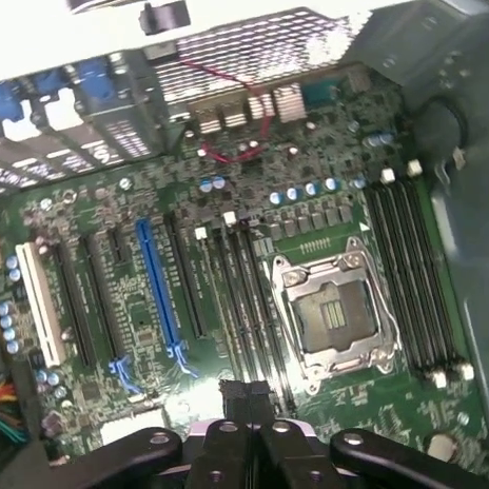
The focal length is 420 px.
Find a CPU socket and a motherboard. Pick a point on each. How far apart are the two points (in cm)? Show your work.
CPU socket: at (337, 319), depth ≈ 30.5 cm
Motherboard: at (180, 272), depth ≈ 29.4 cm
Gap in the image plane ≈ 12.0 cm
Depth gap = 30.5 - 29.4 = 1.1 cm
Distance = sqrt(gap in the image plane^2 + depth gap^2) = sqrt(12.0^2 + 1.1^2) = 12.1 cm
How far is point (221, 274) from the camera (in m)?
0.304
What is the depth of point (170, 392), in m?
0.302
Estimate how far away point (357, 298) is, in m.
0.305
